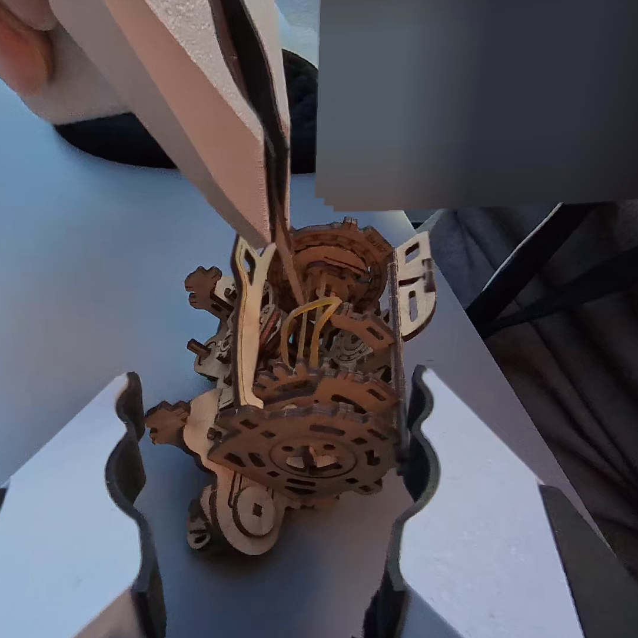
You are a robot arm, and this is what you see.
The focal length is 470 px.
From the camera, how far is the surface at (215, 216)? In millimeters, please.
265 millimeters or so.
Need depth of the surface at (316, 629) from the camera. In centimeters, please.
It's roughly 13.8 centimeters from the lens.
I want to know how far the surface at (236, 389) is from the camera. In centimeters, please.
12.0 centimeters or so.
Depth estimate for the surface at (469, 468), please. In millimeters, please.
Estimated at 92 millimeters.
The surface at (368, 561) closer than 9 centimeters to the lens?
no
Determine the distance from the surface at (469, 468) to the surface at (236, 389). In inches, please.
Estimated: 2.3 inches.
